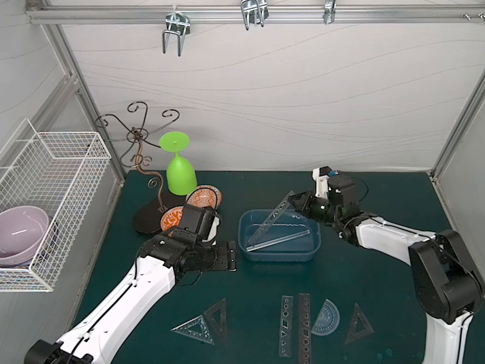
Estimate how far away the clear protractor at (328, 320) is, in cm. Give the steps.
Physical span: about 8.9 cm
Endpoints: (320, 335), (335, 305)
Span in pixels = sqrt((335 - 320)^2 + (335 - 305)^2) = 34 px
Focal length: about 330 px
Distance from the camera = focal length * physical span / span in pixels = 330 * 8.9 / 34 = 86.4 cm
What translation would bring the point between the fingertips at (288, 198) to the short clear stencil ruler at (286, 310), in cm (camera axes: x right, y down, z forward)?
-0.9, 30.6, -5.9
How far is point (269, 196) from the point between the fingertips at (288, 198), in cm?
17.7
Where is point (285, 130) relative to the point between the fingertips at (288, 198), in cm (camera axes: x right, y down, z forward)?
0.0, -23.6, 17.5
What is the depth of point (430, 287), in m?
0.539
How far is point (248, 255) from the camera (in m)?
0.997
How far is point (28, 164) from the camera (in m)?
0.739
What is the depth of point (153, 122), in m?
0.912
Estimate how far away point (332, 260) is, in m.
1.021
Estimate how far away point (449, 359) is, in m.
0.605
